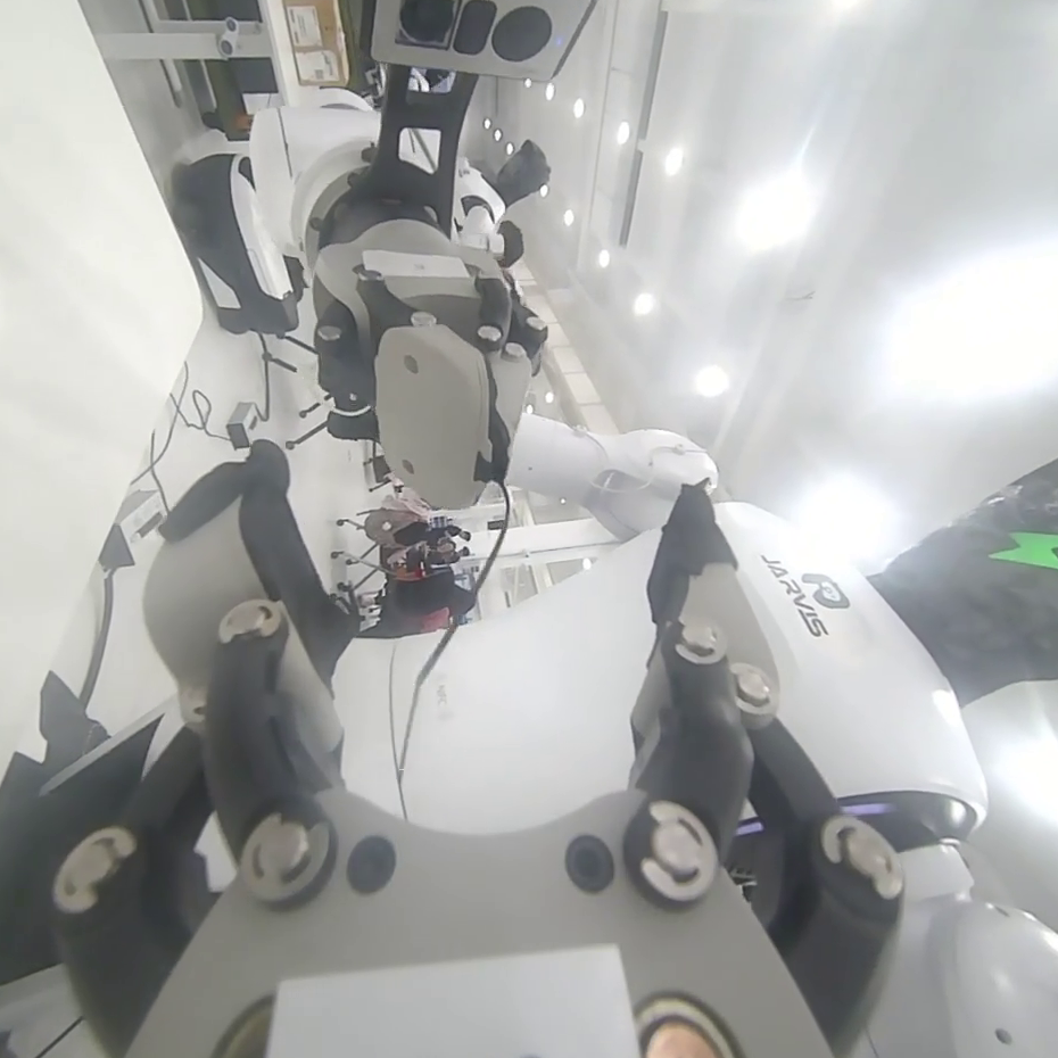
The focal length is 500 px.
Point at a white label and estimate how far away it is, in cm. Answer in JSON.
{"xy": [539, 1030], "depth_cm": 4.4}
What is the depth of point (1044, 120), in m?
2.44
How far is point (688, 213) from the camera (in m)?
4.61
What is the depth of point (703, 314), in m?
4.67
